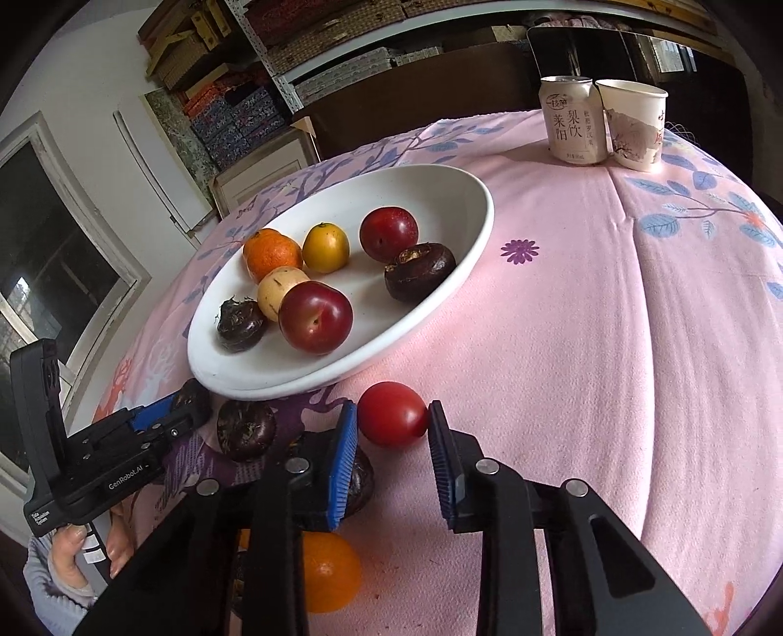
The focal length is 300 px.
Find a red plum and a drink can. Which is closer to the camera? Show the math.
Red plum: pixel (392, 418), depth: about 11.8 cm
Drink can: pixel (572, 123), depth: about 19.0 cm
Depths: 11.8 < 19.0
Closer: red plum
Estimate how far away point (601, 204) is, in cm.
17.5
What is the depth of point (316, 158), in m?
1.013
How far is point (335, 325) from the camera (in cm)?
15.5
